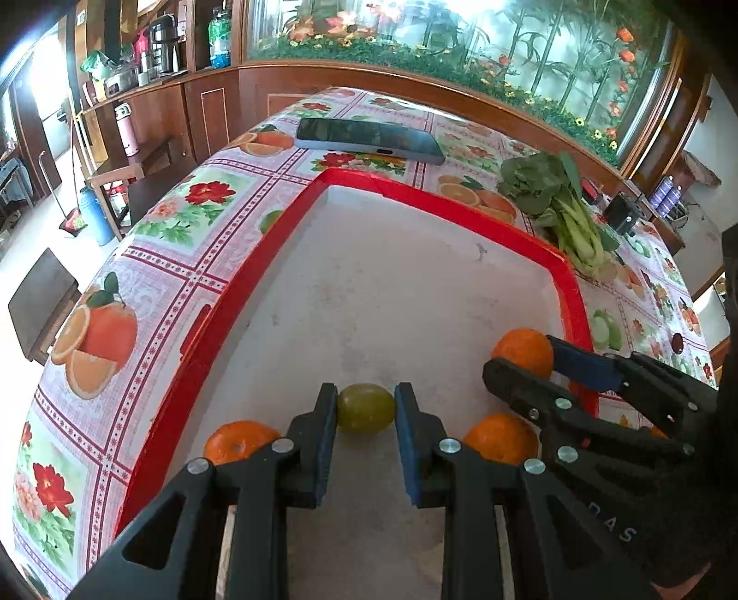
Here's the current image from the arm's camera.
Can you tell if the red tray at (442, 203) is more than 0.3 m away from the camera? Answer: no
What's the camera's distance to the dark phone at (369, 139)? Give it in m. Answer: 0.261 m
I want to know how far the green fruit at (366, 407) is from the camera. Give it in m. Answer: 0.109 m
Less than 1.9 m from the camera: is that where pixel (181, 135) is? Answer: yes
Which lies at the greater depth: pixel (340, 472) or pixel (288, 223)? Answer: pixel (288, 223)
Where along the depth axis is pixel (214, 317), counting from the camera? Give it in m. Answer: 0.114 m
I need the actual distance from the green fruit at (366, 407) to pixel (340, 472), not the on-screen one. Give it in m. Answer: 0.034 m
